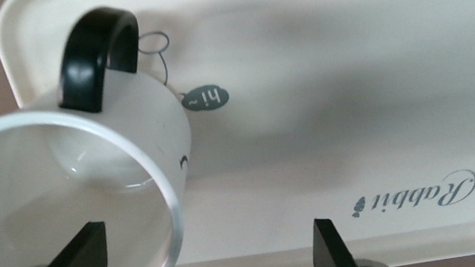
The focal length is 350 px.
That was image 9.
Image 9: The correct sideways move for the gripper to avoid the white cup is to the right.
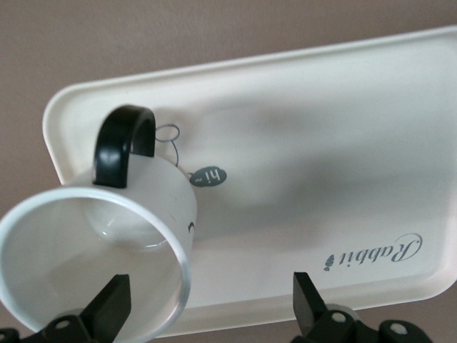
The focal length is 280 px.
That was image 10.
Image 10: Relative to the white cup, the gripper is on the right.
